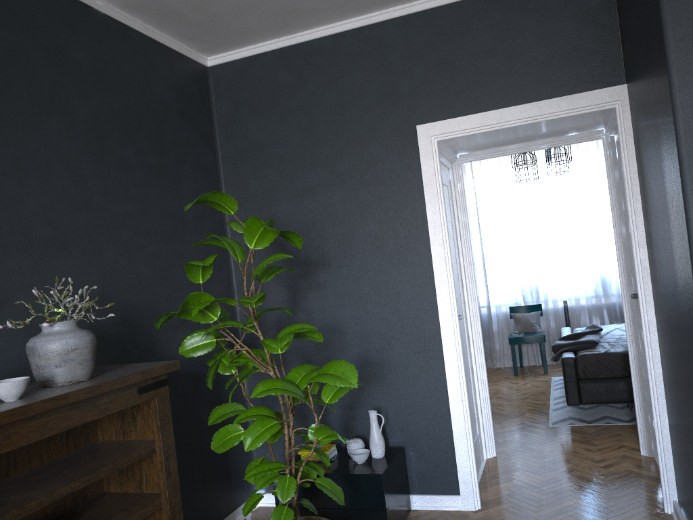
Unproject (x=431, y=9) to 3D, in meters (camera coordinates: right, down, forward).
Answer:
(0.50, -1.52, 3.52)

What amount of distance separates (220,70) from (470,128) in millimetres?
1730

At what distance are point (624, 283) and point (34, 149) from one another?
11.8ft

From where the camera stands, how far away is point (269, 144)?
3897mm

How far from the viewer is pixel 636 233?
317cm

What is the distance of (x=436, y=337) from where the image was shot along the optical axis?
357 centimetres

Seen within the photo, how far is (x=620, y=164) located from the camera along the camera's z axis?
13.1 ft

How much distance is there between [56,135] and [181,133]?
101 cm

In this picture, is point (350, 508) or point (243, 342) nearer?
point (350, 508)

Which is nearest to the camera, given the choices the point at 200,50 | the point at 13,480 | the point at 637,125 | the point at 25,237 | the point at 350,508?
the point at 13,480

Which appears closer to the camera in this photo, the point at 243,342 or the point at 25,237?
the point at 25,237

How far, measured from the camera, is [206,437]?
354 centimetres

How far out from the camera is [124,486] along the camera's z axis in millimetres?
2646

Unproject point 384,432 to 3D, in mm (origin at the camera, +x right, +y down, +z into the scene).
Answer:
(236, 1007, 3698)

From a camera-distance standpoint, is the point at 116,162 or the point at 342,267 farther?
the point at 342,267

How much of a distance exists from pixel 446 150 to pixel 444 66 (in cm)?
63

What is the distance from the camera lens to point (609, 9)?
3206mm

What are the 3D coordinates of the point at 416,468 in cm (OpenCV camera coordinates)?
(42, 120, 364)

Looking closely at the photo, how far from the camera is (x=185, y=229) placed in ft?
11.7

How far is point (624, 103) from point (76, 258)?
285 cm

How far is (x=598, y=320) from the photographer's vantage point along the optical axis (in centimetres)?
748

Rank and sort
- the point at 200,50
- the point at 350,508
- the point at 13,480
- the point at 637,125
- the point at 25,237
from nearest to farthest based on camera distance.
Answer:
the point at 13,480 → the point at 25,237 → the point at 637,125 → the point at 350,508 → the point at 200,50

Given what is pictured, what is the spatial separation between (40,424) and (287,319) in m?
2.04
